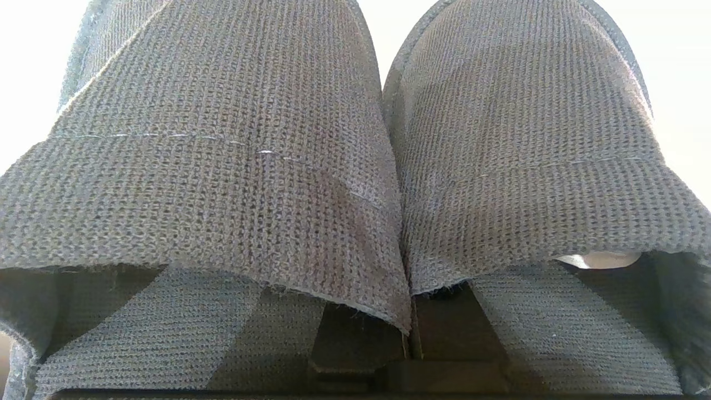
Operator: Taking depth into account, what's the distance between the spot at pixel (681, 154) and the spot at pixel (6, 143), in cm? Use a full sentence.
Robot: The distance from the spot at pixel (681, 154) to the spot at pixel (6, 143) is 85.3 centimetres.
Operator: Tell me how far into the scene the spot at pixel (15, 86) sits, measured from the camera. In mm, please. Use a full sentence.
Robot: From the viewpoint of this photo, the spot at pixel (15, 86) is 434 millimetres away.
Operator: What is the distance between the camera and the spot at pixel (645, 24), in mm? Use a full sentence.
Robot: Seen from the camera, the spot at pixel (645, 24) lies at a depth of 401 millimetres.
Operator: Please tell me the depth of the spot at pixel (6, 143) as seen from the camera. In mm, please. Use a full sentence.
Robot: In this image, the depth of the spot at pixel (6, 143) is roughly 453 millimetres.
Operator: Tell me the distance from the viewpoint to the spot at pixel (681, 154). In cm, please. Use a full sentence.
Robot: The estimated depth of the spot at pixel (681, 154) from the camera is 44.0 centimetres.
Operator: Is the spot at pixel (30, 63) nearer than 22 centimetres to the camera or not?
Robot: No
